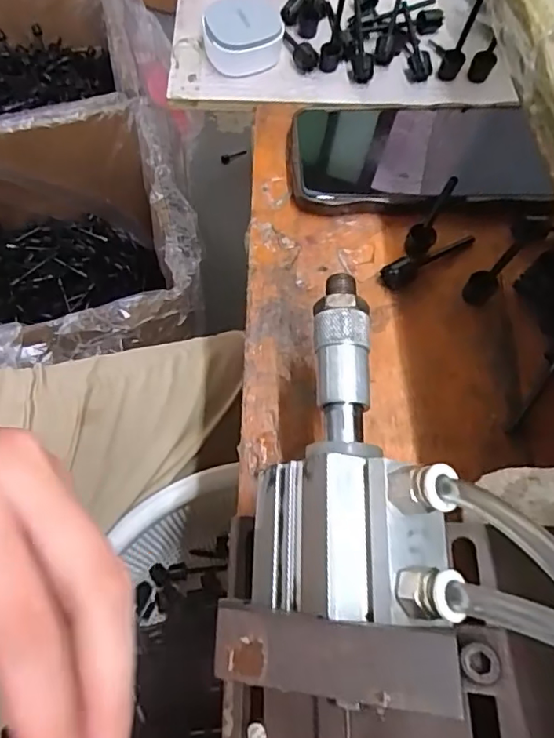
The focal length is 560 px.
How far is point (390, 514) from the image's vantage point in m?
0.198

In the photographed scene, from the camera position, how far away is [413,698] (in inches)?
6.64

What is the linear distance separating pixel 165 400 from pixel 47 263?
0.476 m

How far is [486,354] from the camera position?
32.5cm

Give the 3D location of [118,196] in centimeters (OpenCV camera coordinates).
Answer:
(-24.6, -26.9, 81.4)

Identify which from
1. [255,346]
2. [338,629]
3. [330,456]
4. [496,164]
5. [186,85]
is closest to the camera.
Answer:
[338,629]

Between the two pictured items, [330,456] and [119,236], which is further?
[119,236]

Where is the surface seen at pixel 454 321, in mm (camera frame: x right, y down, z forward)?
(98, -29, 330)

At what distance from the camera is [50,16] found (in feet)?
2.687

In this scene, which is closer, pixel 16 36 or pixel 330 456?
pixel 330 456

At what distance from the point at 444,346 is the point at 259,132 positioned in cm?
18.4

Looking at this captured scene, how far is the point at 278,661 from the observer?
17.8 centimetres

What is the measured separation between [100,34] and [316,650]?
3.251 ft

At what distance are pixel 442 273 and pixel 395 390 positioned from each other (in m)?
0.080

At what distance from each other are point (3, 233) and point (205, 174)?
0.573 m

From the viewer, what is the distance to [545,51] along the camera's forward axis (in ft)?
0.685

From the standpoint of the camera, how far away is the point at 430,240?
33.0cm

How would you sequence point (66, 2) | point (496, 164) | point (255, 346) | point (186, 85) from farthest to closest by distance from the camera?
point (66, 2) → point (496, 164) → point (186, 85) → point (255, 346)

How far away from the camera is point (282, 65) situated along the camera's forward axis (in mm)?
391

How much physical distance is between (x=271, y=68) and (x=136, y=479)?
329 mm

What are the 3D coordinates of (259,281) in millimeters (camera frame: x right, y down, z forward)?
(-12, -54, 329)

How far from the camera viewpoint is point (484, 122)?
42.5cm

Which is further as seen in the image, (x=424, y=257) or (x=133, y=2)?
(x=133, y=2)
